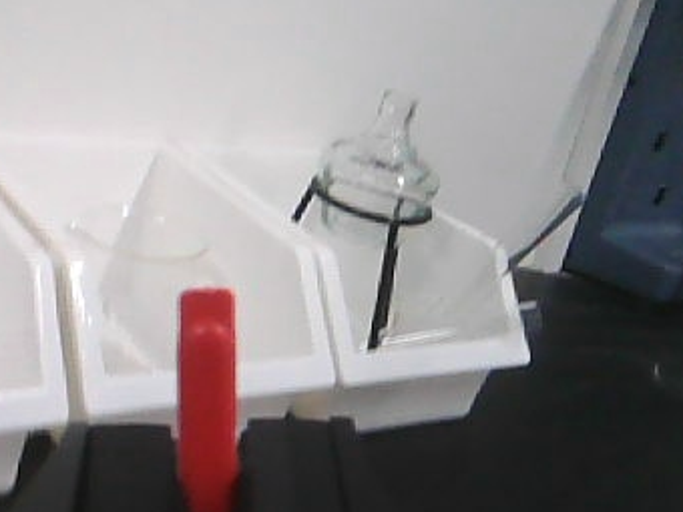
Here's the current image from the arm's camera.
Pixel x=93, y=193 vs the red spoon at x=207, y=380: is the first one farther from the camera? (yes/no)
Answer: Yes.
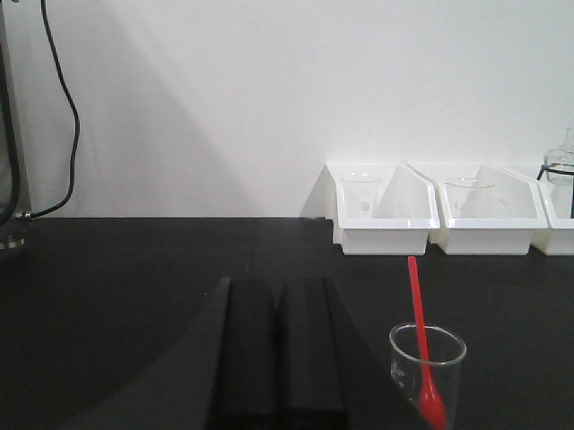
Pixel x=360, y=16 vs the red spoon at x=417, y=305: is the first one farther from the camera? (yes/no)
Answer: Yes.
